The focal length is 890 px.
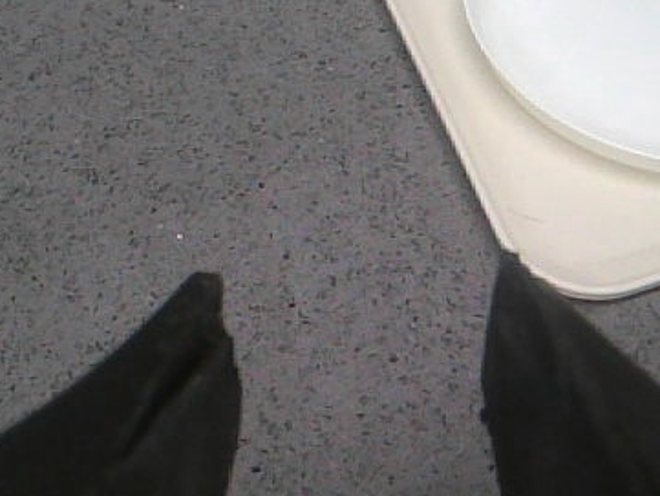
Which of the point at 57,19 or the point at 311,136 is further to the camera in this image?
the point at 57,19

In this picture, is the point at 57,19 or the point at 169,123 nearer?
the point at 169,123

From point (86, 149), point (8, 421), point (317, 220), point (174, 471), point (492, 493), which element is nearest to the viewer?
point (174, 471)

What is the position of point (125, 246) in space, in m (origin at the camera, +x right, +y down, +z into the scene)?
(-0.075, -0.001, 0.335)

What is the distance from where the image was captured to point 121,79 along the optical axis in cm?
37.8

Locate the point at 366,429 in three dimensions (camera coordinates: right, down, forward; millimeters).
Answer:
(12, 57, 294)

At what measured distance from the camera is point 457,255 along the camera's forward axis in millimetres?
323

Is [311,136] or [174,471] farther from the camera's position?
[311,136]

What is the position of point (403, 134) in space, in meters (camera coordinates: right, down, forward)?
(0.029, -0.045, 0.353)

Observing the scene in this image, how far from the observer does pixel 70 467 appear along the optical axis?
0.077 metres

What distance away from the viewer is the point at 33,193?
0.351 meters

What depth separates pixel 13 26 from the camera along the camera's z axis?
399 mm

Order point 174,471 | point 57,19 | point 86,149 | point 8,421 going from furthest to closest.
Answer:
point 57,19
point 86,149
point 8,421
point 174,471

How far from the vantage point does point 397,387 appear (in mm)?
300

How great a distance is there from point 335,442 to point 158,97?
163 mm

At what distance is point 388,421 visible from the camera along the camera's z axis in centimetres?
29.4

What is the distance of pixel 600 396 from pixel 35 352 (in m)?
0.262

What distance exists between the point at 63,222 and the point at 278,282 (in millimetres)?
87

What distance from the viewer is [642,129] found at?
34.3 cm

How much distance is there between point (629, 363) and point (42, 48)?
1.143 feet

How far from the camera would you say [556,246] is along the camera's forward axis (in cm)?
32.2

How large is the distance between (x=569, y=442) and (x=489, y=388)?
0.039 meters

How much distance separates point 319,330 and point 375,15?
152 mm
